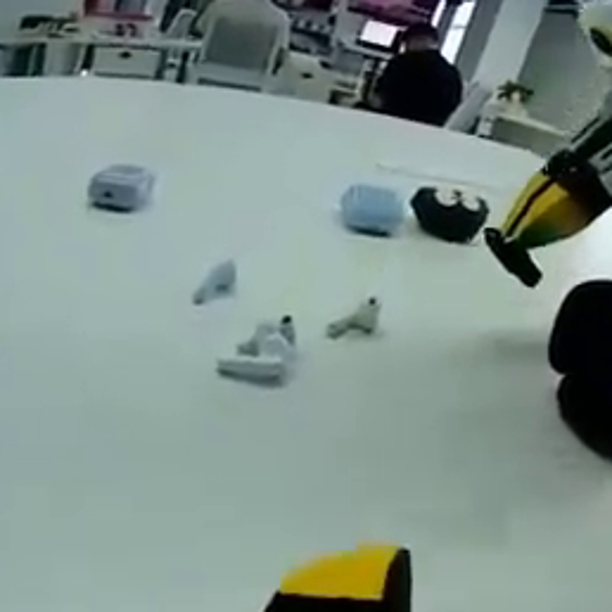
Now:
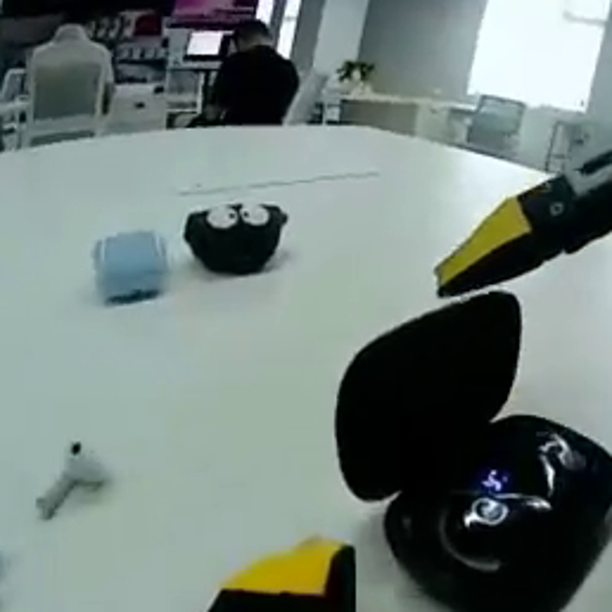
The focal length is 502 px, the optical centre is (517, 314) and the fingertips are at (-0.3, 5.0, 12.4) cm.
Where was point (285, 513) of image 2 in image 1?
[497, 398]
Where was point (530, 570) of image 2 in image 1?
out of view
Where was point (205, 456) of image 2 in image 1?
[447, 340]
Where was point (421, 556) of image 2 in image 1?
[575, 413]
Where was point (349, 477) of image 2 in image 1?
[553, 361]
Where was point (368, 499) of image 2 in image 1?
[563, 380]
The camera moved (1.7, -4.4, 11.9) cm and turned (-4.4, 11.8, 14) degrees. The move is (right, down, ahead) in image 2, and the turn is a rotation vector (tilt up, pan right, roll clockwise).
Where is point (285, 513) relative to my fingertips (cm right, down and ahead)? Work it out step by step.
In image 1: (497, 398)
Lens distortion: too large to triangulate
Estimated depth ≈ 14.4 cm
Right of the camera ≈ -7.7 cm
Down from the camera ≈ 6.6 cm
From the fingertips = (right, down, depth) − fingertips = (-7.7, 6.6, 14.4) − (-0.3, 5.0, 12.4) = (-7.4, 1.6, 2.0) cm
Between the fingers? no
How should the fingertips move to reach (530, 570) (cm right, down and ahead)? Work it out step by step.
In image 1: out of view, so can't triangulate
Estimated depth ≈ 13.0 cm
Right of the camera ≈ 0.4 cm
Down from the camera ≈ 7.3 cm
From the fingertips = (right, down, depth) − fingertips = (0.4, 7.3, 13.0) − (-0.3, 5.0, 12.4) = (0.7, 2.3, 0.6) cm
Between the fingers? no
